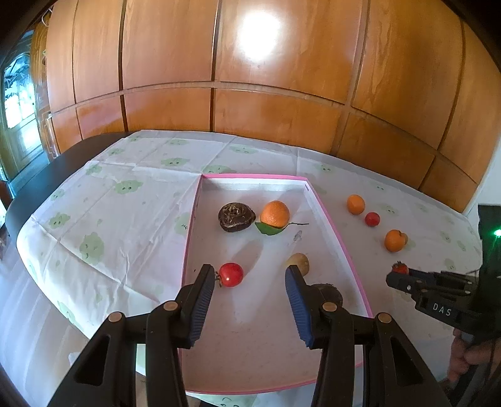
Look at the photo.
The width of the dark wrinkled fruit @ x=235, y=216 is 0.047 m.
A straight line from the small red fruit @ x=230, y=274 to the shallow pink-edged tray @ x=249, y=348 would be 0.079 m long.
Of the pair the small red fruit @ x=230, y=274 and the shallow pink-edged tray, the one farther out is the small red fruit.
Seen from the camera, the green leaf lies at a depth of 0.256 m.
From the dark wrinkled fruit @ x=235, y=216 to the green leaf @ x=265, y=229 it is 0.043 m.
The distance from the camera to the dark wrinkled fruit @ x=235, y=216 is 0.249 m.
